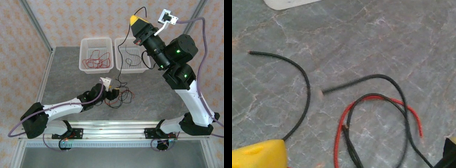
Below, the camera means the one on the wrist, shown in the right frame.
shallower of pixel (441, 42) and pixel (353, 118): Pixel (353, 118).
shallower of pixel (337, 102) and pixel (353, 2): Pixel (337, 102).
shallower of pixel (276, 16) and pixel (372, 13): Pixel (276, 16).
